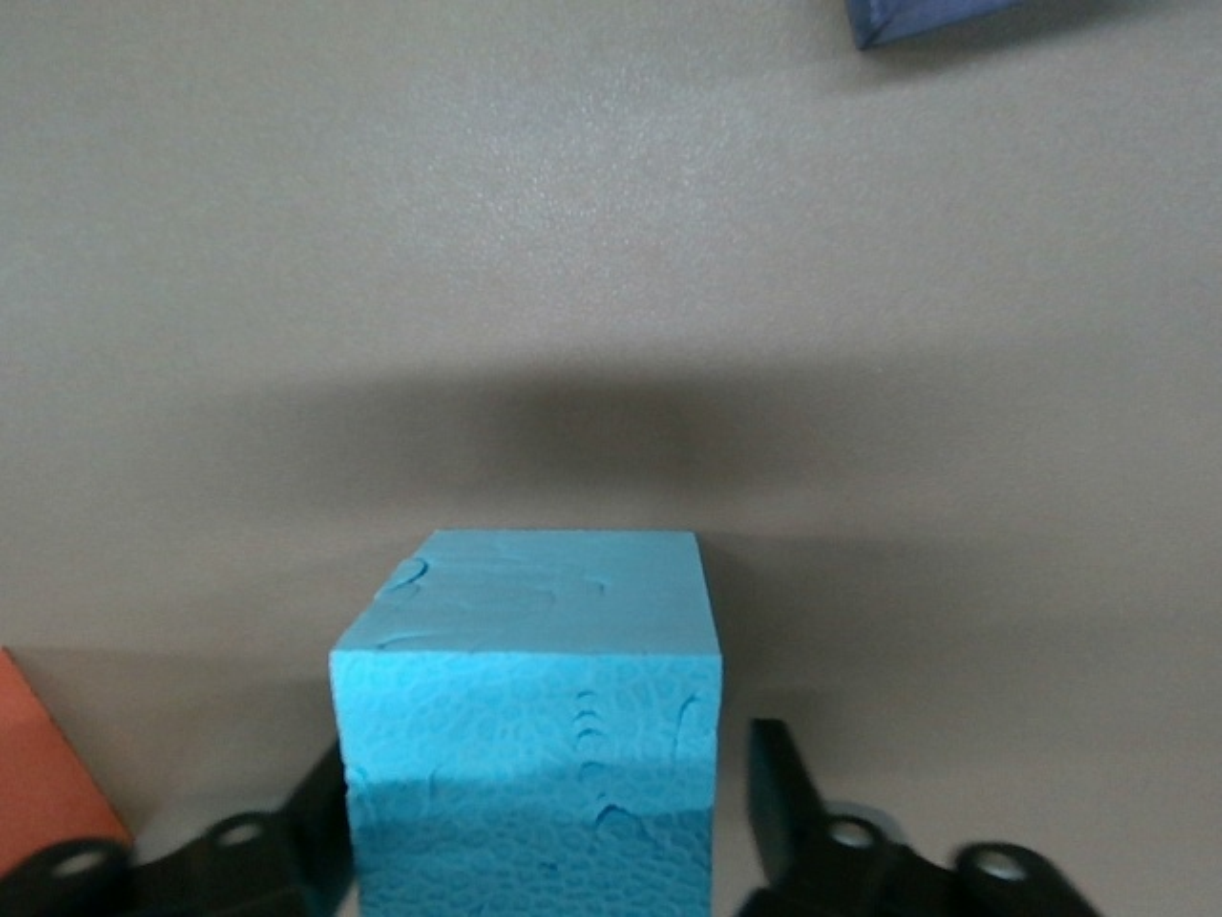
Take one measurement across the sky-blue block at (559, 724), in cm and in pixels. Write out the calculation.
Physical size ≈ 5.7 cm
Edges: (338, 724), (716, 724)
Apparent size = 716 − 338 = 378 px
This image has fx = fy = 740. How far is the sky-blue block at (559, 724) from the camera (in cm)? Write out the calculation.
Depth = focal length × physical size ÷ apparent size = 740 × 5.7 ÷ 378 = 11.2 cm
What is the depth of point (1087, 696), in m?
0.176
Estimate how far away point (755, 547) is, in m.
0.168
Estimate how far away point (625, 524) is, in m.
0.167
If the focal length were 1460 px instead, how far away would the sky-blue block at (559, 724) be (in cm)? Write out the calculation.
Depth = focal length × physical size ÷ apparent size = 1460 × 5.7 ÷ 378 = 22.0 cm
